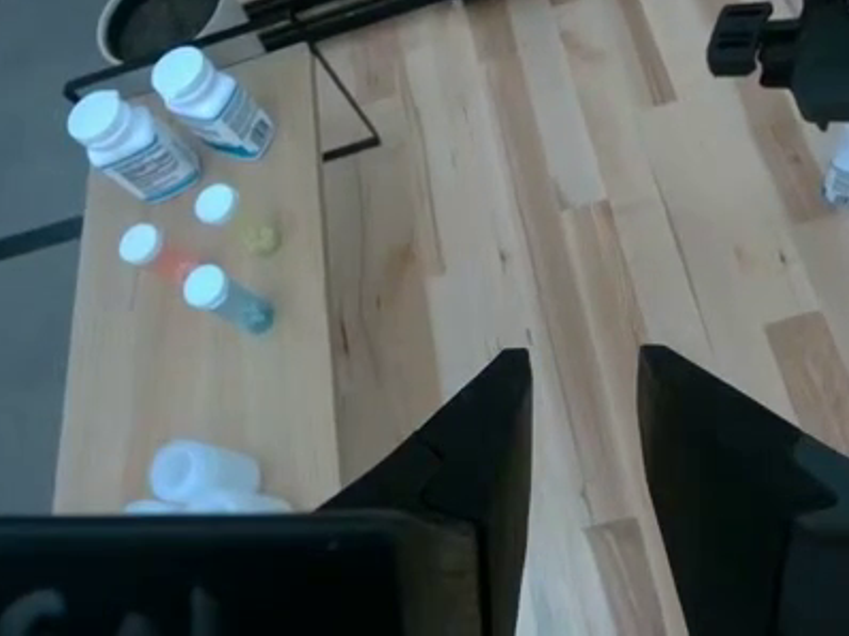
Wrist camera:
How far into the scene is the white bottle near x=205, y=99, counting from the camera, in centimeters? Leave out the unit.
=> 47.2
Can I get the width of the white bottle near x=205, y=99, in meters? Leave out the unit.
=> 0.045
